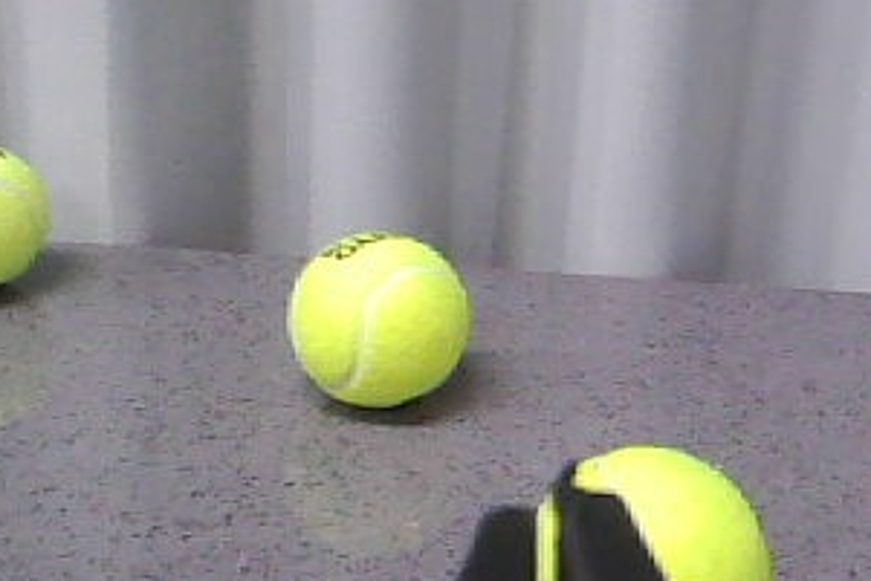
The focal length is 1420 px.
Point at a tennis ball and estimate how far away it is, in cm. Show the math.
Pixel: (380, 319)
Endpoints: (290, 319), (470, 319)
Size in pixels = 470 − 290 = 180 px
Physical size ≈ 6.7 cm
Depth = focal length × physical size ÷ size in pixels = 1420 × 6.7 ÷ 180 = 52.9 cm
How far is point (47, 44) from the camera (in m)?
0.665
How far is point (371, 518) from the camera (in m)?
0.474
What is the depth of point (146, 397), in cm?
54.0
